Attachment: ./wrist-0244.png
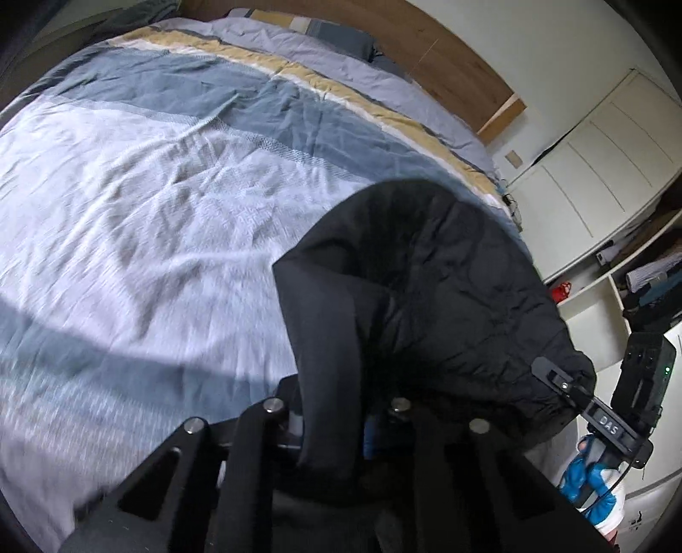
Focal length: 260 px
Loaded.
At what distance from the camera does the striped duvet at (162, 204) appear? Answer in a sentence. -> The depth of the striped duvet at (162, 204) is 0.204 m.
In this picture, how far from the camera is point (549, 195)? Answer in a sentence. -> The distance from the camera to point (549, 195) is 1.228 m.
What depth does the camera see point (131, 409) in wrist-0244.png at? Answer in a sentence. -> Looking through the camera, point (131, 409) in wrist-0244.png is about 0.124 m away.
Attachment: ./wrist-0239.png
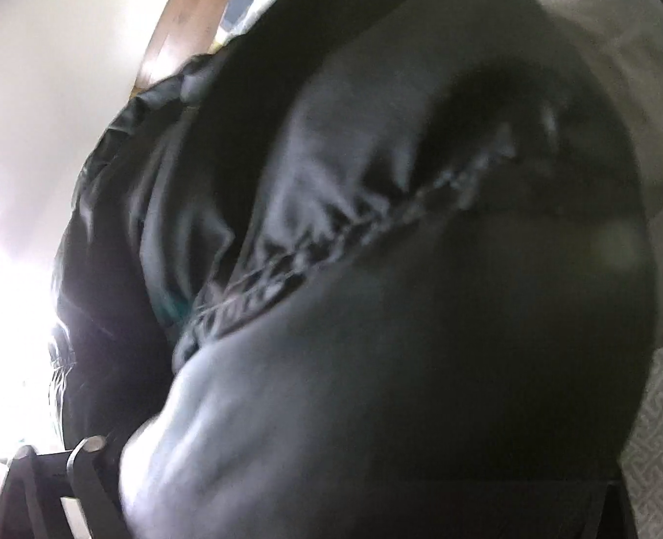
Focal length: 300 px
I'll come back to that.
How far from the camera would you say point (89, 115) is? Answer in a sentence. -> The range from the camera to point (89, 115) is 1.265 m.
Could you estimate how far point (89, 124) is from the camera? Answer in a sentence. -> From the lens, point (89, 124) is about 1.319 m away.
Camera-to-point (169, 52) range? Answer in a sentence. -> From the viewpoint of this photo, point (169, 52) is 1.082 m away.
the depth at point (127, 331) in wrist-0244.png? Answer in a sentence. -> The distance between the lens and point (127, 331) in wrist-0244.png is 0.147 m.
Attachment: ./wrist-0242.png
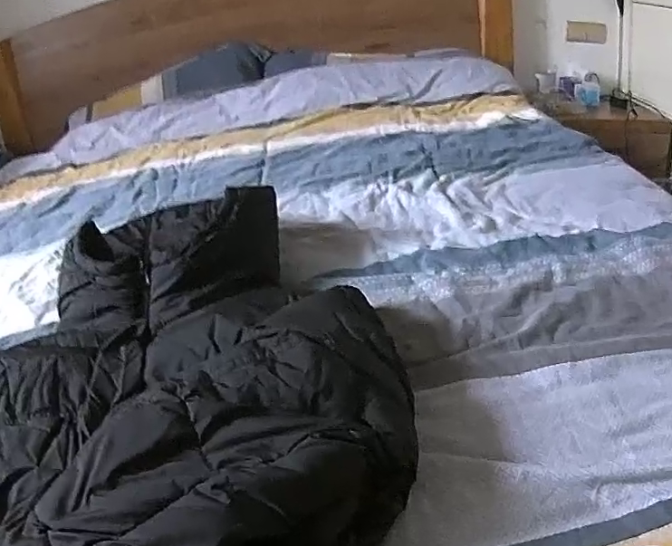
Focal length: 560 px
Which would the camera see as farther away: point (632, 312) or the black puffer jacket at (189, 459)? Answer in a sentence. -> Of point (632, 312) and the black puffer jacket at (189, 459), the camera is farther from point (632, 312).
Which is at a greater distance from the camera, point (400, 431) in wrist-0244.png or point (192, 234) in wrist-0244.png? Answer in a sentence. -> Of point (400, 431) in wrist-0244.png and point (192, 234) in wrist-0244.png, the one with the larger depth is point (192, 234) in wrist-0244.png.
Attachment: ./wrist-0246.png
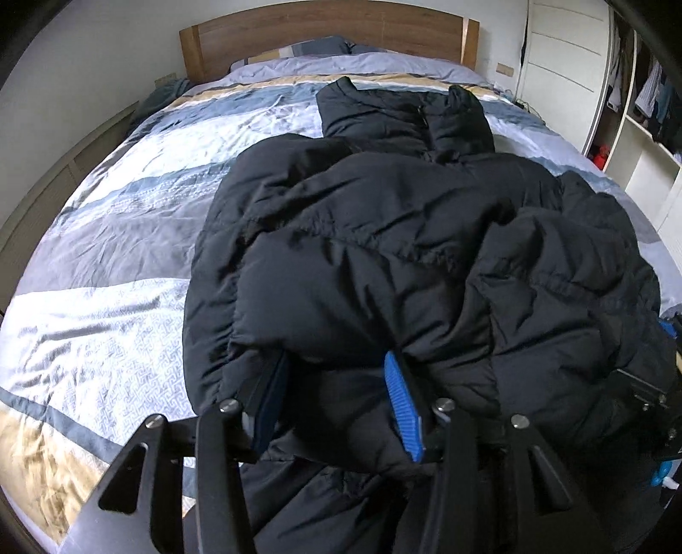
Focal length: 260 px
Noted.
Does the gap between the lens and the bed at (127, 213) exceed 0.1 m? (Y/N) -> Y
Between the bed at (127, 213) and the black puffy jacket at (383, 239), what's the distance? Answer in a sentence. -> The vector from the bed at (127, 213) to the black puffy jacket at (383, 239) has a length of 0.402 m.
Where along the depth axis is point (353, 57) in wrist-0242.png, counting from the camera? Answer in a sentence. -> The depth of point (353, 57) in wrist-0242.png is 1.709 m.
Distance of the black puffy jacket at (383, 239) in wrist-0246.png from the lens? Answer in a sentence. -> Seen from the camera, the black puffy jacket at (383, 239) in wrist-0246.png lies at a depth of 0.117 m.
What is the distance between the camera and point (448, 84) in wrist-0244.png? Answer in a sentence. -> Point (448, 84) in wrist-0244.png sits 0.934 m from the camera.
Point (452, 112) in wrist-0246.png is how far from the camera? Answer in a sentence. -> The camera sees point (452, 112) in wrist-0246.png at a depth of 0.303 m.
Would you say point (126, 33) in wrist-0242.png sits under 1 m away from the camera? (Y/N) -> N
